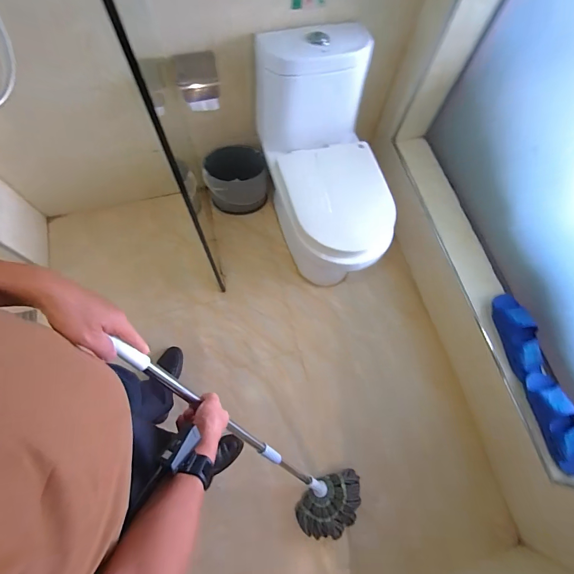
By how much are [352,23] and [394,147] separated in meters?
0.510

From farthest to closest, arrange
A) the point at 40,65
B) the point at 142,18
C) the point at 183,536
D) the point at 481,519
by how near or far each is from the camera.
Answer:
the point at 481,519, the point at 40,65, the point at 142,18, the point at 183,536

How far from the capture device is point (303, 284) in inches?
61.93

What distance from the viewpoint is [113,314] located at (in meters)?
0.444

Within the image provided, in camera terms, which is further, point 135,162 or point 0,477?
point 135,162

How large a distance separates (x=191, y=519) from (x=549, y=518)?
129.7 cm

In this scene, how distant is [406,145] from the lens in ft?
4.695

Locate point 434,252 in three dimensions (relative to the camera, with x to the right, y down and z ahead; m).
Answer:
(0.638, -0.150, 1.422)

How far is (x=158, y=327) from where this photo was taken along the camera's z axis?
1.426 m

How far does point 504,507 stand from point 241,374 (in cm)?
112.6

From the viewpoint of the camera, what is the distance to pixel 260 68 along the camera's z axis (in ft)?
3.538

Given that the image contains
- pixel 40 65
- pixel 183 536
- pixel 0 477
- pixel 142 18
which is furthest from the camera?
pixel 40 65

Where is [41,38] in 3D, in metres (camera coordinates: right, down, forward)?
(-0.745, -0.757, 0.999)

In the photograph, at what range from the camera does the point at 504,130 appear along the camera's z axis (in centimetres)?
118.9

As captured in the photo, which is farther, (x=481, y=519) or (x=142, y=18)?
(x=481, y=519)

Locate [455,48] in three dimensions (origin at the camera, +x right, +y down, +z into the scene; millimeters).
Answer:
(563, -800, 1101)

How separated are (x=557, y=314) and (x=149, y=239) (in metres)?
1.672

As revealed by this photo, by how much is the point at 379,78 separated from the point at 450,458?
1.540 metres

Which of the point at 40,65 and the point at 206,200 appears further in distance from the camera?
the point at 206,200

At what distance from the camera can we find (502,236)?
1265 millimetres

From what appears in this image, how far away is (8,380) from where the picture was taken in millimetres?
260

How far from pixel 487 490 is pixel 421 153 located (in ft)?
4.524

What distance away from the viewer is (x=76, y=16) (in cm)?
93.6
